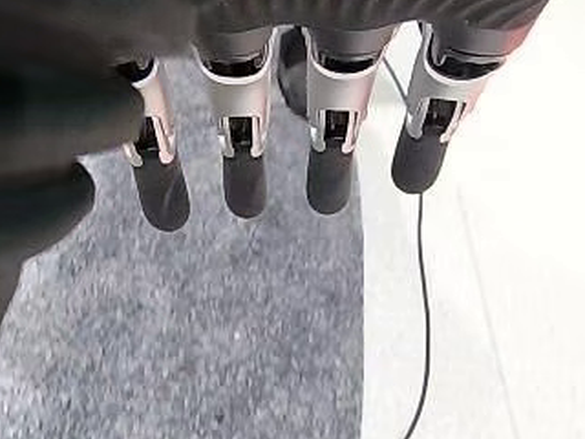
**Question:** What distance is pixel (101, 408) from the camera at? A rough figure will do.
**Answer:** 51 centimetres

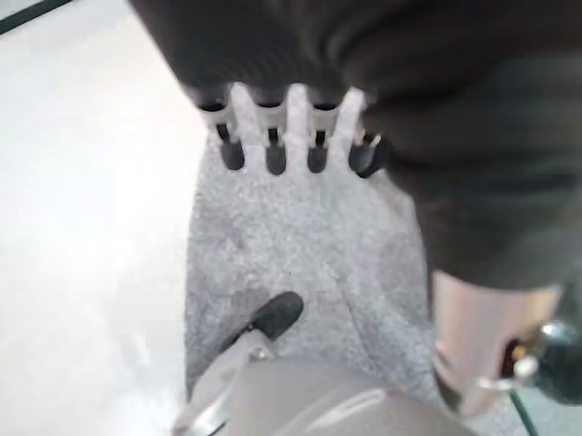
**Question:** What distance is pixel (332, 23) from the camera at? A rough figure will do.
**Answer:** 5 centimetres

